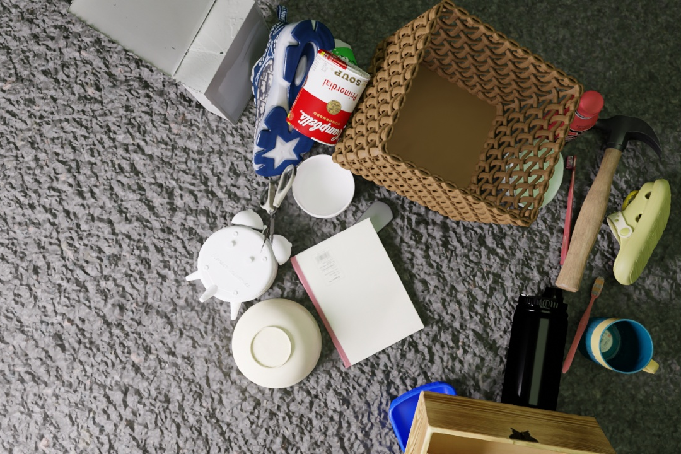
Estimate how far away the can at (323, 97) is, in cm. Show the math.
Opposite edges: (345, 59), (306, 136)
Physical size across the view ≈ 13.0 cm
Apparent size = √((345 − 306)² + (136 − 59)²) = 86 px
Focal length ≈ 580 px
Depth = focal length × physical size / apparent size = 580 × 13.0 / 86 = 87.7 cm
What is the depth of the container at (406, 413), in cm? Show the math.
Opposite edges: (452, 386), (398, 444)
Physical size across the view ≈ 12.9 cm
Apparent size = √((452 − 398)² + (444 − 386)²) = 79 px
Depth = focal length × physical size / apparent size = 580 × 12.9 / 79 = 94.7 cm
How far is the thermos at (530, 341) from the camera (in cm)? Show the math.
Opposite edges: (547, 286), (529, 407)
Physical size across the view ≈ 19.7 cm
Apparent size = √((547 − 529)² + (407 − 286)²) = 122 px
Depth = focal length × physical size / apparent size = 580 × 19.7 / 122 = 93.7 cm
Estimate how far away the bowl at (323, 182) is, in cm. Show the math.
Opposite edges: (323, 154), (323, 218)
Physical size across the view ≈ 10.8 cm
Apparent size = 218 − 154 = 64 px
Depth = focal length × physical size / apparent size = 580 × 10.8 / 64 = 97.9 cm
